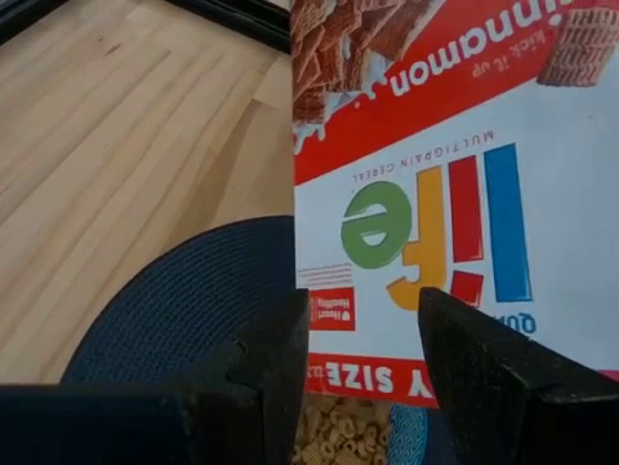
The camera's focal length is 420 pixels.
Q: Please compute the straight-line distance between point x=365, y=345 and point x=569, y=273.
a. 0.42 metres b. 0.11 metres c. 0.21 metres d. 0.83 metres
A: b
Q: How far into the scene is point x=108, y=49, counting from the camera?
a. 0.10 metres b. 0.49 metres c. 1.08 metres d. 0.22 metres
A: b
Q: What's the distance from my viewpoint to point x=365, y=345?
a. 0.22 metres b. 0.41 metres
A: a
